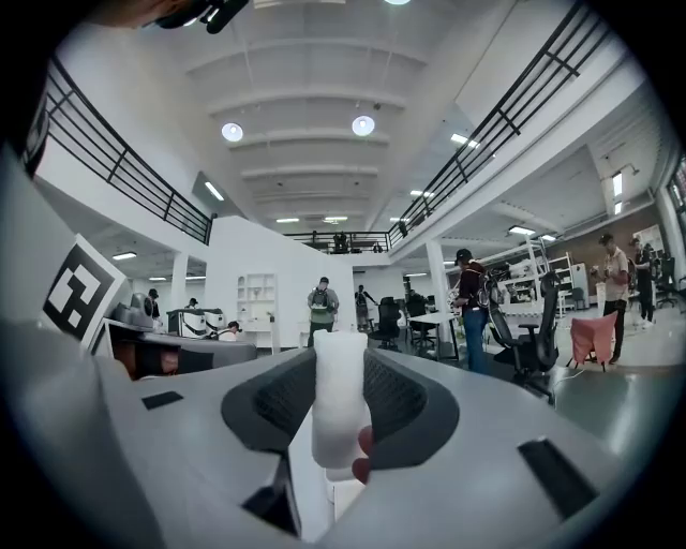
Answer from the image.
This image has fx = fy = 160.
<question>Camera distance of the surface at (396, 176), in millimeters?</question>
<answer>The depth is 4551mm.</answer>
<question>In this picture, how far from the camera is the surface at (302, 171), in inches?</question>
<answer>Maybe 197.9in.</answer>
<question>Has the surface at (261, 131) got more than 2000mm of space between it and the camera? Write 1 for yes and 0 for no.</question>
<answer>1</answer>
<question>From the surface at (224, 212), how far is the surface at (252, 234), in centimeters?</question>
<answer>Straight line: 414.0cm.</answer>
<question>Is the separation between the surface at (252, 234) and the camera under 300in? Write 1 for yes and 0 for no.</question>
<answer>1</answer>
